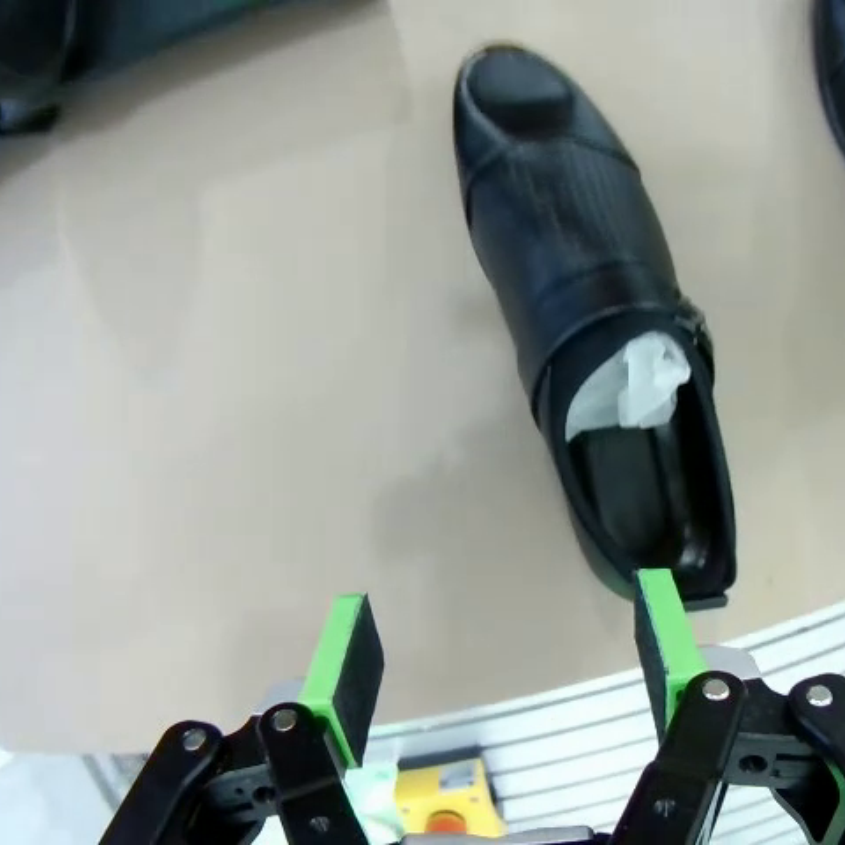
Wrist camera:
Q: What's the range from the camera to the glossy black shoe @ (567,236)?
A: Roughly 9.6in.
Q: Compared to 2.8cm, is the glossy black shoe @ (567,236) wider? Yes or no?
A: yes
